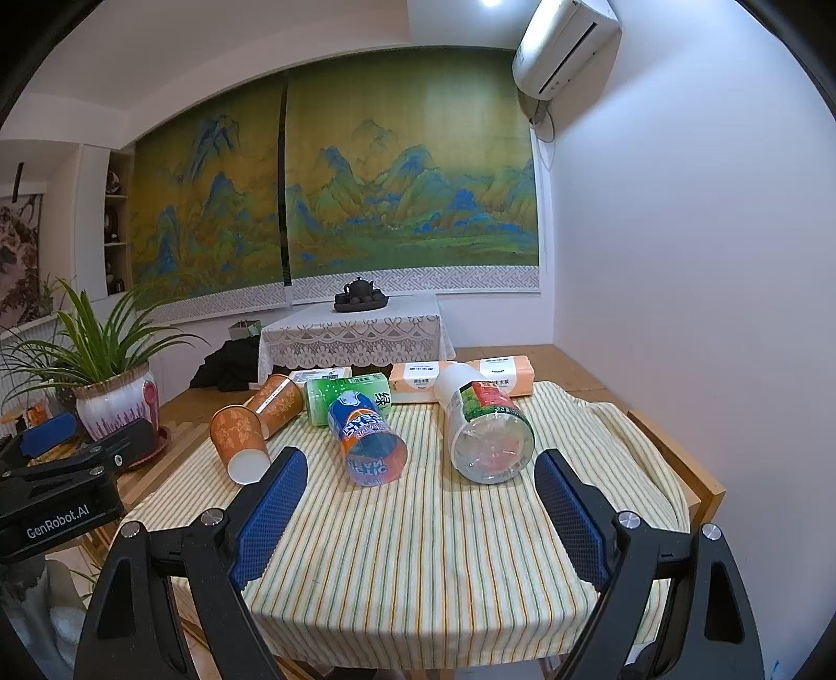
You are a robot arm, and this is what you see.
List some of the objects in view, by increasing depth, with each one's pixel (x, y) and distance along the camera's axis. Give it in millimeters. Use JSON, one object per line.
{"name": "clear plastic jar", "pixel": [488, 440], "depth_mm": 294}
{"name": "brown paper cup", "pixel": [235, 431], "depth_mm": 316}
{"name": "brown paper cup", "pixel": [280, 399], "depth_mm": 424}
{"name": "white lace tablecloth", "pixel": [411, 328], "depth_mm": 1157}
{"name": "dark teapot", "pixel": [359, 289], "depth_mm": 1399}
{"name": "black cloth", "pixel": [232, 367], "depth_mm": 1410}

